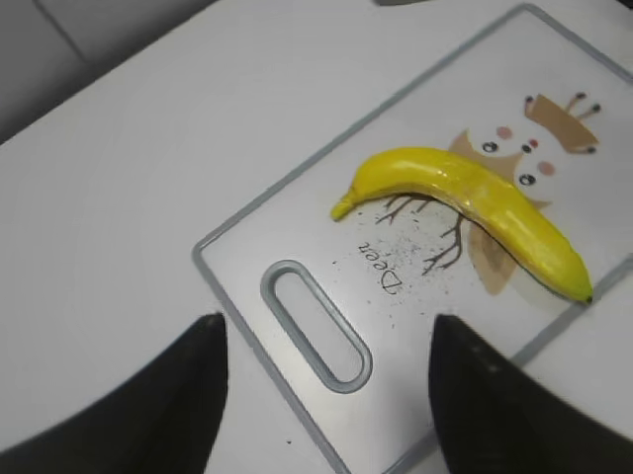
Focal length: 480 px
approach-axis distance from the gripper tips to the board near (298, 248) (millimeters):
249
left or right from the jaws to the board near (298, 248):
left
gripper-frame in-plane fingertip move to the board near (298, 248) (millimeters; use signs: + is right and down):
[-21, 80]
